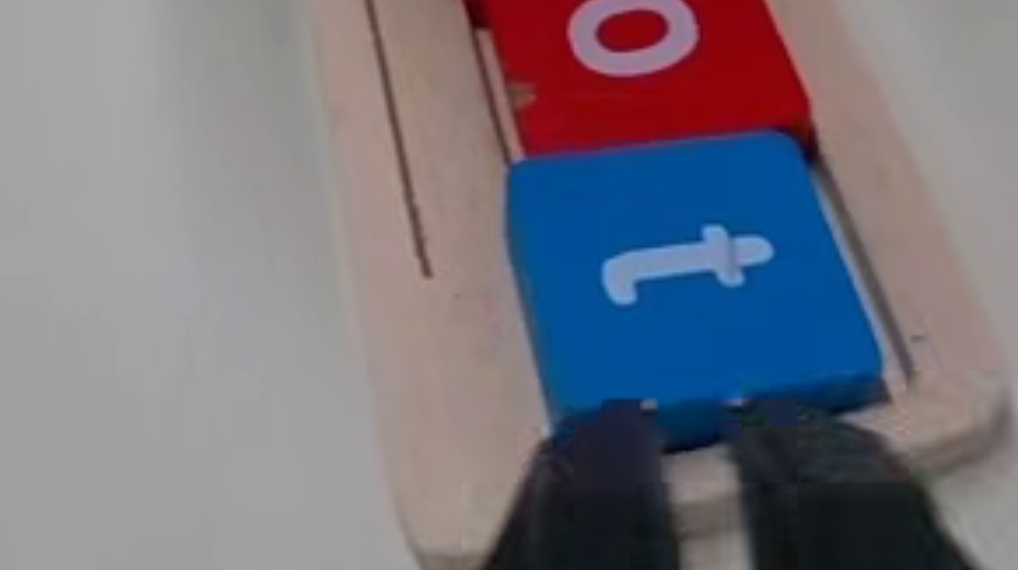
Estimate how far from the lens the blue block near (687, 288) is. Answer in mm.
Around 119 millimetres.
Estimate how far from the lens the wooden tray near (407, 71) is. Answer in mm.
Around 146 millimetres.
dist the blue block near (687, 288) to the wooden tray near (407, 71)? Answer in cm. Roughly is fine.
Around 4 centimetres.
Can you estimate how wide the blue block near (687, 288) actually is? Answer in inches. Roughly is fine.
Around 1 inch.
